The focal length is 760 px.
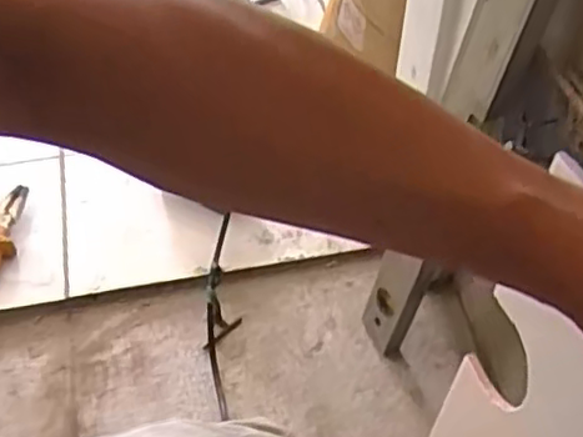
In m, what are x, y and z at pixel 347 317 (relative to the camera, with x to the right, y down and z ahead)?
(0.060, 0.106, 0.819)

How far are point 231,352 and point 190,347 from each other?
0.143ft

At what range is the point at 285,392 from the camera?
768 mm

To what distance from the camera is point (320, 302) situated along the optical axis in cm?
83.2

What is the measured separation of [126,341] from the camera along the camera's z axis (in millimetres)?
799

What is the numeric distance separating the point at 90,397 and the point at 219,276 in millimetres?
186

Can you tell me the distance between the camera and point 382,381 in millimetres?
781

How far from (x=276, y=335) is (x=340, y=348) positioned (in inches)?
2.67

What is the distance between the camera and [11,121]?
0.275m

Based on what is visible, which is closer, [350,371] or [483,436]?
[483,436]

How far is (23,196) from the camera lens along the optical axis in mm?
884

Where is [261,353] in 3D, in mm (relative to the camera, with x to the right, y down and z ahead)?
(-31, 141, 795)

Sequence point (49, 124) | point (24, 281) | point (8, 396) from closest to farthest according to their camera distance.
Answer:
point (49, 124), point (8, 396), point (24, 281)

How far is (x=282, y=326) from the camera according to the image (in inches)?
31.93

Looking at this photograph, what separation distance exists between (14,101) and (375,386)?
579 millimetres

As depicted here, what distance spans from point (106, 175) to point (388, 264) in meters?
0.345

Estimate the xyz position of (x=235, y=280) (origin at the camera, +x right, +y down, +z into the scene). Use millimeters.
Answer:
(-62, 68, 840)

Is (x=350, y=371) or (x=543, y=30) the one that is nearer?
(x=543, y=30)

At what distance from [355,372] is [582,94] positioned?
385 millimetres

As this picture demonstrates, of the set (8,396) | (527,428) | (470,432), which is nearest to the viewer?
(527,428)

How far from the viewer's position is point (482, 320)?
0.812 meters

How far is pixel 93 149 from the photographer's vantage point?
0.952 feet
